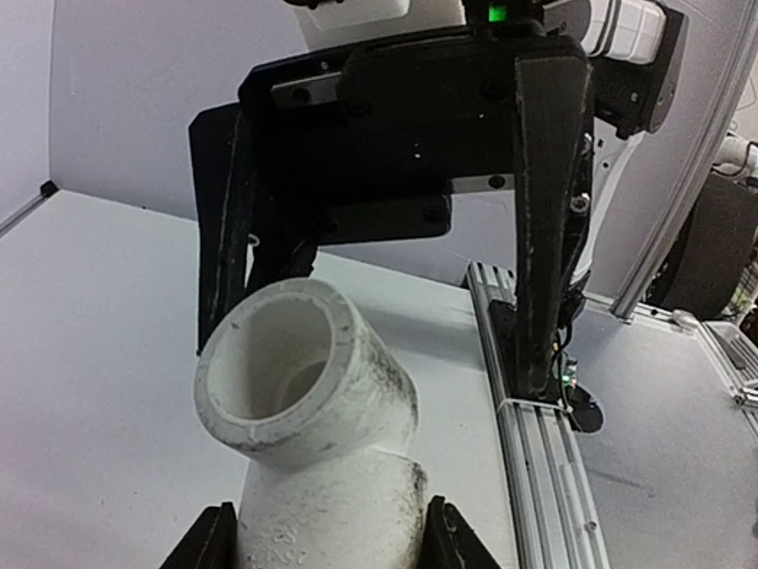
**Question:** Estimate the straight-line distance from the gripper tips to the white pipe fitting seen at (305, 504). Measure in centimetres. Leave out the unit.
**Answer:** 2.2

